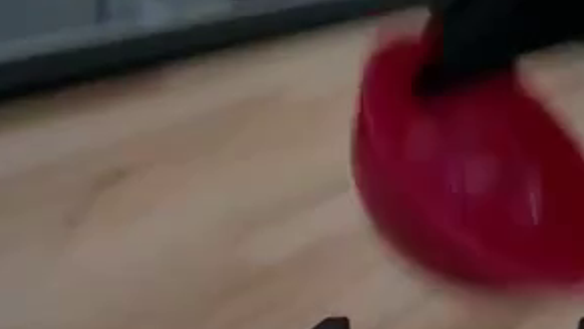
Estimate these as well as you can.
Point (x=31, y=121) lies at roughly 406 mm from the camera.
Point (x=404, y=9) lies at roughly 595 mm from the camera.
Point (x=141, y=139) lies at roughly 421 mm from the camera.
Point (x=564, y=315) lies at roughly 431 mm from the camera.
